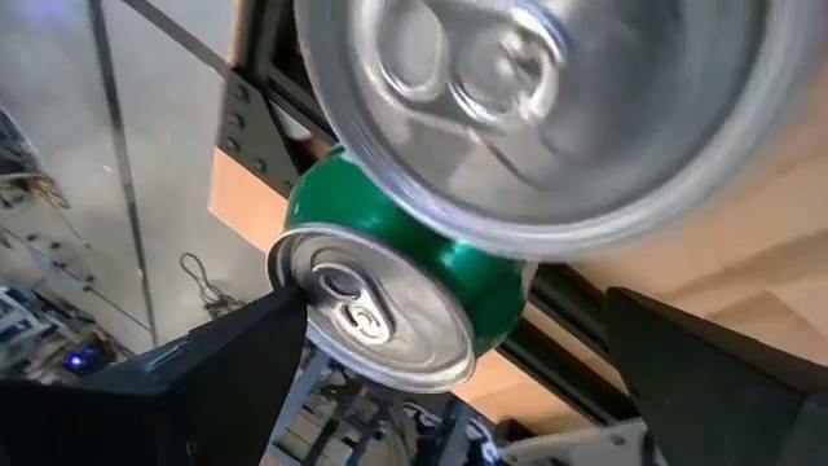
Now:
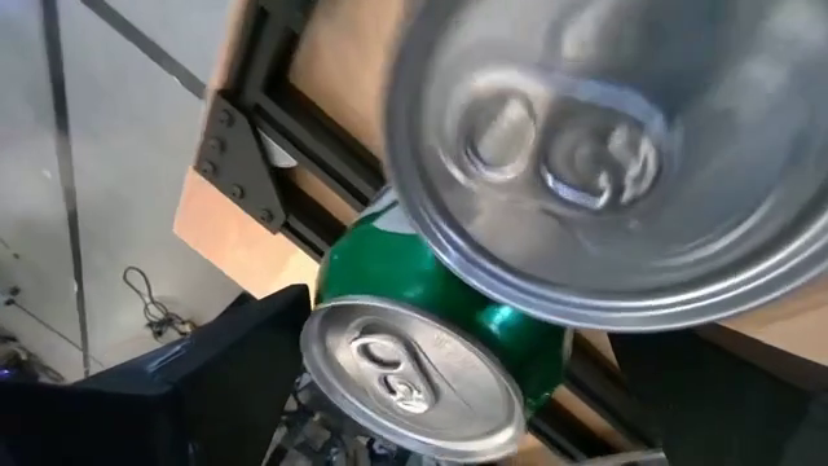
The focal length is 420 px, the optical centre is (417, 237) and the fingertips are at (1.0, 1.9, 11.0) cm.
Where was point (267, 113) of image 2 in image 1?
[280, 86]
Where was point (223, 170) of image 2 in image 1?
[244, 146]
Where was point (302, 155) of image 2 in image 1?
[313, 126]
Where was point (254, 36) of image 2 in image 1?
[260, 11]
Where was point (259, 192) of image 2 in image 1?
[278, 165]
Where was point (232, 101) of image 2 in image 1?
[246, 77]
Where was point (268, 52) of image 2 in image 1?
[273, 24]
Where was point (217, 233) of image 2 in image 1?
[247, 209]
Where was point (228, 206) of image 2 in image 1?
[253, 181]
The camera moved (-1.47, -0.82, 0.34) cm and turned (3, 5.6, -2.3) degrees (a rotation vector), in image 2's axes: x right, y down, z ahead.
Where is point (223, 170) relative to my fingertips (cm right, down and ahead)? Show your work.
Match in image 1: (244, 146)
Lens distortion: small
Without the rotation = (244, 146) rotated by (-3, -5.6, 2.3) degrees = (200, 157)
Shift in x = 200 − 223 = -23 px
Pixels from centre = 200 − 417 = -217 px
Depth = (focal length × move right − pixels from centre × move ahead) / shift = (420 × (-1.47) − (-217) × 0.34) / (-23) = (-617.4 − (-73.78)) / (-23) = -543.62 / (-23) = 23.6 cm
Right of the camera = (x − centre x) × depth / focal length = (223 − 417) × 23.6 / 420 = -10.9 cm
Down from the camera = (y − centre y) × depth / focal length = (170 − 237) × 23.6 / 420 = -3.8 cm
From the fingertips = (right, down, depth) − fingertips = (-10.9, -3.8, 23.6) − (1.0, 1.9, 11.0) = (-11.9, -5.7, 12.6) cm
Would the fingertips close on that exact spot? no
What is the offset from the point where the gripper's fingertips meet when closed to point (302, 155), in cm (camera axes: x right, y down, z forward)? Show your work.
Match in image 1: (313, 126)
Lens distortion: small
Without the rotation = (313, 126) rotated by (-3, -5.6, 2.3) degrees = (274, 141)
Shift in x = 274 − 302 = -28 px
Pixels from centre = 274 − 417 = -143 px
Depth = (focal length × move right − pixels from centre × move ahead) / shift = (420 × (-1.47) − (-143) × 0.34) / (-28) = (-617.4 − (-48.62)) / (-28) = -568.78 / (-28) = 20.3 cm
Right of the camera = (x − centre x) × depth / focal length = (302 − 417) × 20.3 / 420 = -5.6 cm
Down from the camera = (y − centre y) × depth / focal length = (155 − 237) × 20.3 / 420 = -4.0 cm
From the fingertips = (right, down, depth) − fingertips = (-5.6, -4.0, 20.3) − (1.0, 1.9, 11.0) = (-6.6, -5.9, 9.3) cm
Would the fingertips close on that exact spot? no
